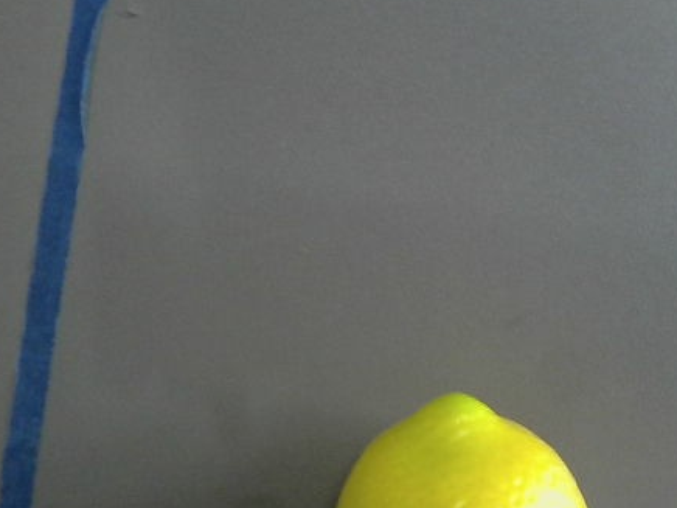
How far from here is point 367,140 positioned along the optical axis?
20.8 cm

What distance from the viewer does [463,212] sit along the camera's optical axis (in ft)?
0.682

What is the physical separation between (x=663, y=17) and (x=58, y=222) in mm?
186

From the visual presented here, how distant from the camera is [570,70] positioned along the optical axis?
0.666ft

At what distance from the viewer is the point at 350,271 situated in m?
0.211

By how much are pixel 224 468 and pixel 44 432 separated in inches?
2.12

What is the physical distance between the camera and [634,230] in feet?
0.674

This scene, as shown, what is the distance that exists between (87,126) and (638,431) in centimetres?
18.4

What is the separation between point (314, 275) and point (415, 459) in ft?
0.215

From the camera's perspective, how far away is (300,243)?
0.211 metres

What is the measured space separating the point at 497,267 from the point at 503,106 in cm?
4.7

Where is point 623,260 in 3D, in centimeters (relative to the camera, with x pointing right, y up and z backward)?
(8.3, -0.2, -20.6)

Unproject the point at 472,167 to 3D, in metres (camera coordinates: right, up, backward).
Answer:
(0.039, 0.025, -0.207)

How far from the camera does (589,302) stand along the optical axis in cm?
20.8

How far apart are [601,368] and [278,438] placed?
97 mm

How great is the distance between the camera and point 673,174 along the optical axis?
0.204 metres

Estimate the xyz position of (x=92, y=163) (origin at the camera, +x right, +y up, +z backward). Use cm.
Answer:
(-7.2, 2.6, -21.3)

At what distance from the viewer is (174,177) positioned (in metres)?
0.212
